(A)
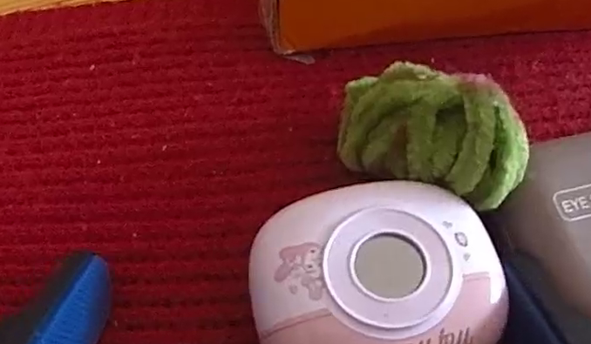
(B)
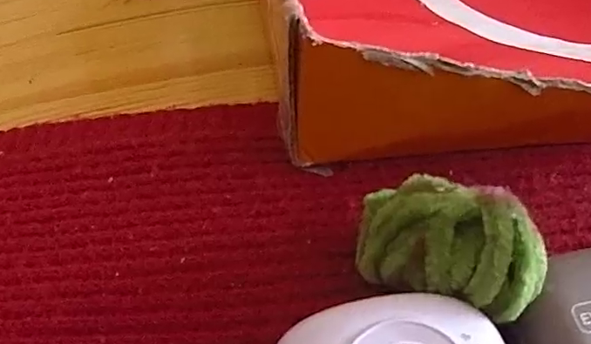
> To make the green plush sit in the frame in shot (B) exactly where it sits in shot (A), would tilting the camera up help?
no
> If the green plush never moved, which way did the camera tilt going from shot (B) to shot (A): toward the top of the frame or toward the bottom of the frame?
toward the bottom of the frame
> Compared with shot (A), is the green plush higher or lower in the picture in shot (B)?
lower
